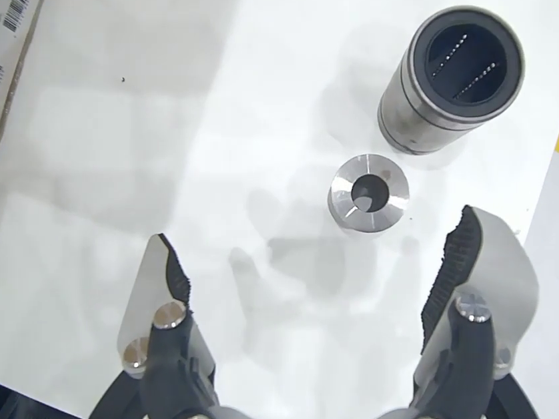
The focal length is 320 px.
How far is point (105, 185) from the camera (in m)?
0.202
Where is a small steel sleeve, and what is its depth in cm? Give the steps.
Pixel: (368, 200)
Edge pixels: (327, 193), (409, 193)
Size in pixels = 409 - 327 = 82 px
Real size ≈ 3.9 cm
Distance from the camera = focal length * real size / size in pixels = 320 * 3.9 / 82 = 15.2 cm
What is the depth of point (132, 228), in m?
0.202
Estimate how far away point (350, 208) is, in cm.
15.2
